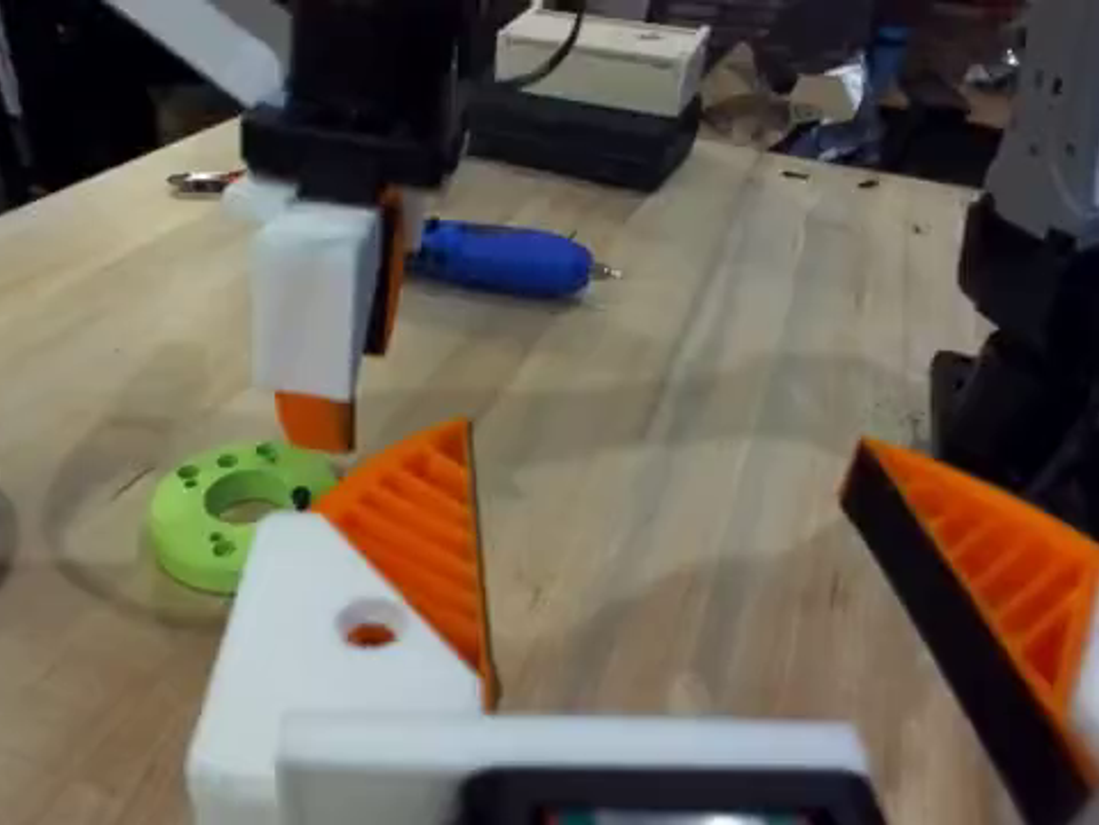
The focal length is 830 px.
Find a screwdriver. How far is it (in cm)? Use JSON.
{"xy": [511, 260], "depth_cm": 58.3}
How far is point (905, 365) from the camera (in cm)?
56.1
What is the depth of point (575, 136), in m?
0.787
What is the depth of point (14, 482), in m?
0.419
